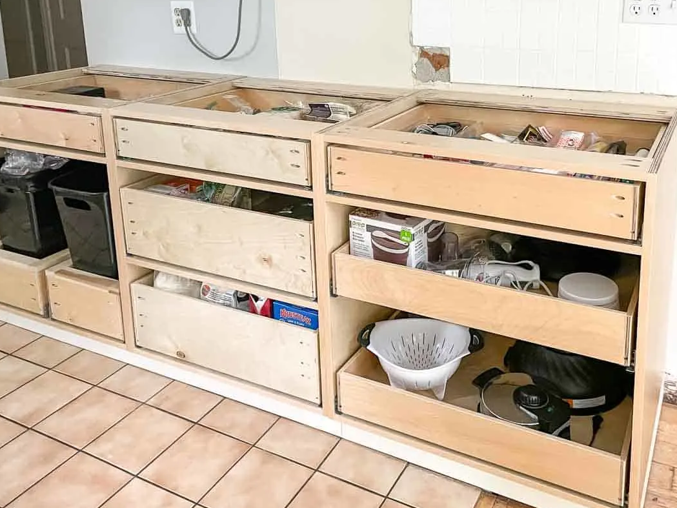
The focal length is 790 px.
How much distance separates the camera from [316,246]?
194 centimetres

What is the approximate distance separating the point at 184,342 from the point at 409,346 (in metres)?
0.66

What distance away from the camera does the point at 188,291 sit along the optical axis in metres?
2.32

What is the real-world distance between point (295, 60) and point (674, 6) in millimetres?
1123

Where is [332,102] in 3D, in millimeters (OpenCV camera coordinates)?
(-19, -442, 2301)

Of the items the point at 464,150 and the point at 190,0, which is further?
the point at 190,0

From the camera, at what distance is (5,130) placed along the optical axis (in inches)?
96.1

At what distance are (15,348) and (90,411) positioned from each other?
1.77 ft

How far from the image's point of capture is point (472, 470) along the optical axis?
1.86 meters

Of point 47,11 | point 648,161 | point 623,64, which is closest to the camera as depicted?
point 648,161

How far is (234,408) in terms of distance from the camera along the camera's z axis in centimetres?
223

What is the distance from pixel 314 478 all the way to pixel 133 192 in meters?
0.95

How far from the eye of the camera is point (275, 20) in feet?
8.20

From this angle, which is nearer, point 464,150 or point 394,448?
point 464,150

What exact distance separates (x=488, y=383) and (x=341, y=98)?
94cm

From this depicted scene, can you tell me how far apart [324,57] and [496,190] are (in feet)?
3.31

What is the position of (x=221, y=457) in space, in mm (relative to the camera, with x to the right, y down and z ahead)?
(-299, 521, 2009)

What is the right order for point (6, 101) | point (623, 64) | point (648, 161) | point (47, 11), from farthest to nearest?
1. point (47, 11)
2. point (6, 101)
3. point (623, 64)
4. point (648, 161)

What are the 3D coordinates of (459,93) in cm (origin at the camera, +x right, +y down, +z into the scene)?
(33, -44, 218)

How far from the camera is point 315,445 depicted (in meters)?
2.06

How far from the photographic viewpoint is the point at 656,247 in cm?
156

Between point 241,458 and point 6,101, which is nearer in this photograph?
point 241,458

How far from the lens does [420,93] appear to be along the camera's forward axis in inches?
87.7
